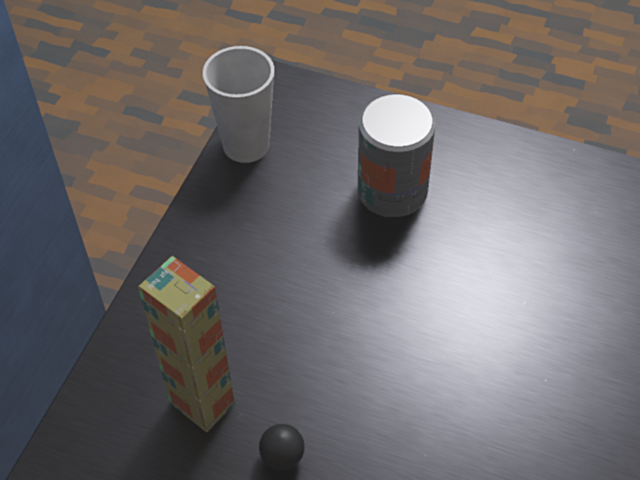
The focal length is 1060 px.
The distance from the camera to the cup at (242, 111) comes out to 1059 millimeters.
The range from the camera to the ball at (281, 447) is 897 millimeters.
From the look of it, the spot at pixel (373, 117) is 1023 millimeters from the camera.
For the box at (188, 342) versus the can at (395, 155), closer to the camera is the box.
